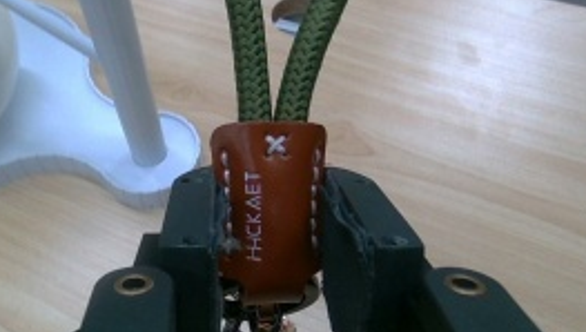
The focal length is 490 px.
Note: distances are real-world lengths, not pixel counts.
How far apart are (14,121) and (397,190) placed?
0.743 feet

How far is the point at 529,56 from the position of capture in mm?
341

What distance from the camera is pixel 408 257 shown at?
0.072 m

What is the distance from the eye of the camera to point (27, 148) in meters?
0.262

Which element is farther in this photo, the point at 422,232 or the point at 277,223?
the point at 422,232

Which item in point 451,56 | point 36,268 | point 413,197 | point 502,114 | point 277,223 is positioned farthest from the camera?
point 451,56

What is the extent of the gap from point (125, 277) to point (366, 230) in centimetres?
3.6

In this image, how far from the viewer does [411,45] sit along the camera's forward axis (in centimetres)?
34.3

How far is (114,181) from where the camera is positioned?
253 millimetres

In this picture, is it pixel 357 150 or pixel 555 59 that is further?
pixel 555 59

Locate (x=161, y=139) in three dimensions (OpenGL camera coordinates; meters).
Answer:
(-0.070, 0.014, -0.253)

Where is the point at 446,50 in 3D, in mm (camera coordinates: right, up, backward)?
(101, 77, -342)

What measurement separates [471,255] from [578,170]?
8.7cm

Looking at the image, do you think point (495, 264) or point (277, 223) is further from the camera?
point (495, 264)

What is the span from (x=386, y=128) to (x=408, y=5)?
119 mm

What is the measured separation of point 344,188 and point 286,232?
1.3 cm

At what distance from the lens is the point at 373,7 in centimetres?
36.6

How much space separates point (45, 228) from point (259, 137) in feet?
0.700

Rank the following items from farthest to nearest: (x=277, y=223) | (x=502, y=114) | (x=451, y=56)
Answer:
(x=451, y=56) → (x=502, y=114) → (x=277, y=223)

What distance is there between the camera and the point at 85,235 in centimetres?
24.7

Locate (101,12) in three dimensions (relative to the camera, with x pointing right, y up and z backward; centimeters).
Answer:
(-7.4, 5.9, -18.1)

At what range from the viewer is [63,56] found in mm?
306

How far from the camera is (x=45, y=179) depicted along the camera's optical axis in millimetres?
265
